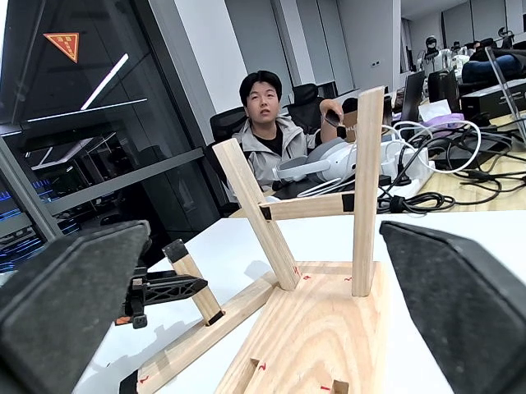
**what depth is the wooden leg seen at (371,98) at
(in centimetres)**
The camera is 22.0 centimetres from the wooden leg seen at (371,98).

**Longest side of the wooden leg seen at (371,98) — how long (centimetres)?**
Looks like 21.4 centimetres.

